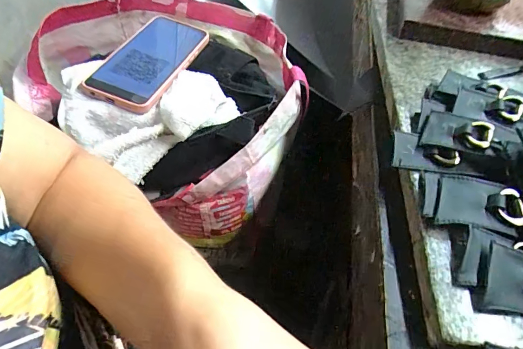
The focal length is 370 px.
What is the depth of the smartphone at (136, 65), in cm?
43.4
